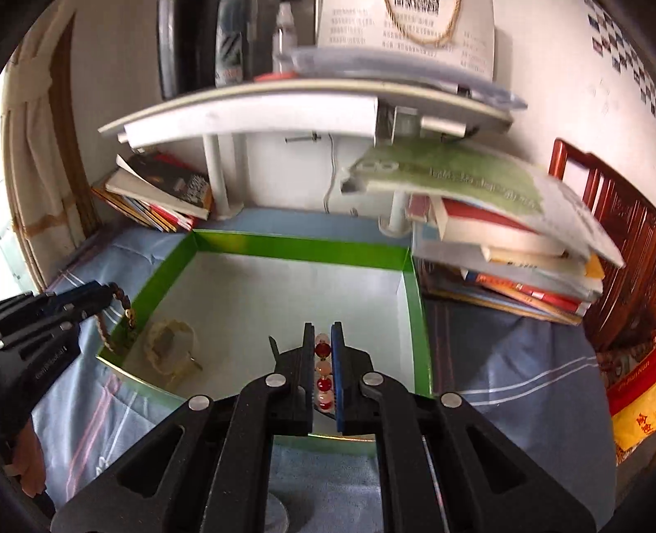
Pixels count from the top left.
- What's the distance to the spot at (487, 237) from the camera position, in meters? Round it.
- 0.21 m
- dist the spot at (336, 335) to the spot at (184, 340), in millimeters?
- 213 mm
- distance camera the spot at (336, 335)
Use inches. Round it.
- 4 in
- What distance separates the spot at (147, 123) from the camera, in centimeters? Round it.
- 16 cm
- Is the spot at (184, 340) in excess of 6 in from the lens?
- yes
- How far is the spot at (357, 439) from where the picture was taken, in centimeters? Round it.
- 12 cm
